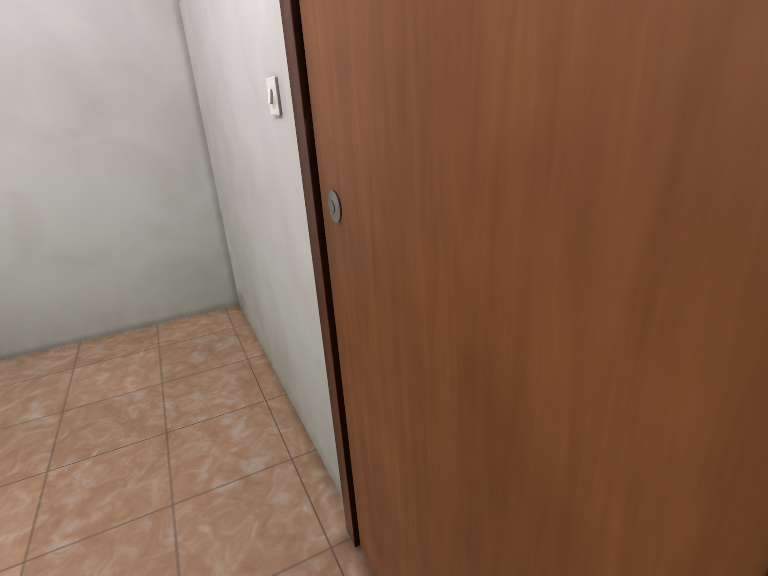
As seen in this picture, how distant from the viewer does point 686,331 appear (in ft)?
0.974

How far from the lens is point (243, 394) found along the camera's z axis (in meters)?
2.015

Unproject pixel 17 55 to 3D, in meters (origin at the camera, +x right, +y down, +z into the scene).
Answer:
(-1.690, -1.072, 2.080)

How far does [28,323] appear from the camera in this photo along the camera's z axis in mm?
2439

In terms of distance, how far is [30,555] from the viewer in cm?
133.0

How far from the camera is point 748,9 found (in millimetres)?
230

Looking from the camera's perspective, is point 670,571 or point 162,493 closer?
point 670,571

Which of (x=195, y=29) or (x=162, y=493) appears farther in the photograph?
(x=195, y=29)

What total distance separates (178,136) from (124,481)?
1771mm

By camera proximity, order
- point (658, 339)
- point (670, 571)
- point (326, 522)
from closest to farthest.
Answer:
point (658, 339)
point (670, 571)
point (326, 522)

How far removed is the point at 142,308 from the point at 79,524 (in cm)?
148.1

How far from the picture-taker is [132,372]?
2.242m

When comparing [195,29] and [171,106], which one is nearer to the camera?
[195,29]

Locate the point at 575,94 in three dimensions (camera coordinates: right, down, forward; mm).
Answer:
(141, -142, 331)

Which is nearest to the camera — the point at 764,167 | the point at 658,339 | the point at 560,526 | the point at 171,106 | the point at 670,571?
the point at 764,167

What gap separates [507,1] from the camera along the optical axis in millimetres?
369

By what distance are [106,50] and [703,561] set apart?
282.8 centimetres

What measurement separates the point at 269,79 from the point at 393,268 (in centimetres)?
69.1

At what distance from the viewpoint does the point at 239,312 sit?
2825mm

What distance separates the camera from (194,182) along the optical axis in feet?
8.489

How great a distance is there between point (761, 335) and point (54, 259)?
2915mm

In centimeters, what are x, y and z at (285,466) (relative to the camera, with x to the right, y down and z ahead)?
(-34.9, 63.3, 159.8)

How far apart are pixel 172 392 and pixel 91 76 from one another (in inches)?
63.09
